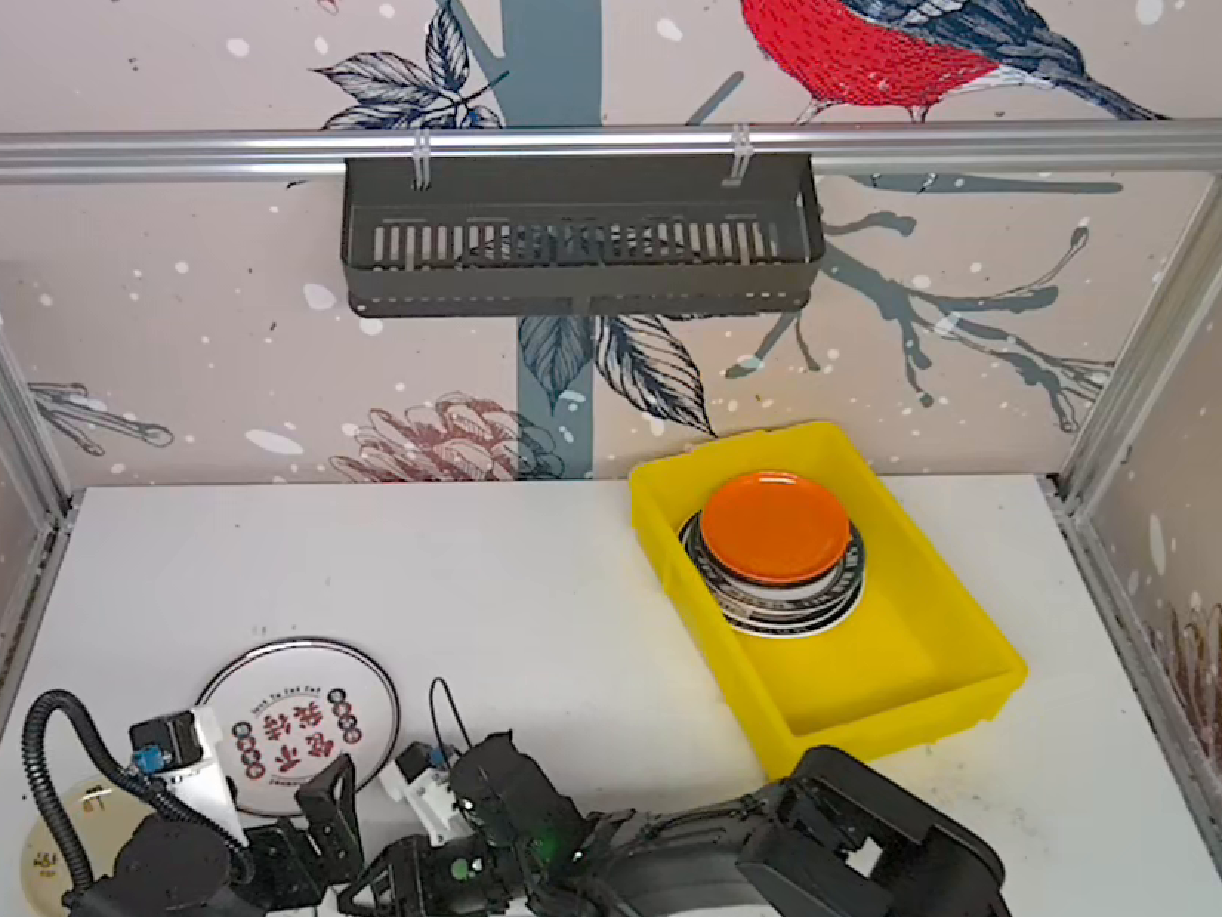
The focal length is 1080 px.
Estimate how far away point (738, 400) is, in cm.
122.1
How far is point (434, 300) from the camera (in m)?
0.95
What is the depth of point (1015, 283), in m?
1.11
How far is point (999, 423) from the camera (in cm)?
122.9
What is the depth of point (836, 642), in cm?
109.2
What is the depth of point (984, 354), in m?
1.17
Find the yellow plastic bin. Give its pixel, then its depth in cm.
(919, 657), 110.3 cm
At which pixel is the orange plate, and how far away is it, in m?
(765, 530), 1.128 m
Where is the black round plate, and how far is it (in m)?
(824, 599), 1.085 m
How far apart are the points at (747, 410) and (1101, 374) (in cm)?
38.4
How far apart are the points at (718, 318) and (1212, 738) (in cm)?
64.3
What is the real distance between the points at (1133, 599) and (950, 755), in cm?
36.2
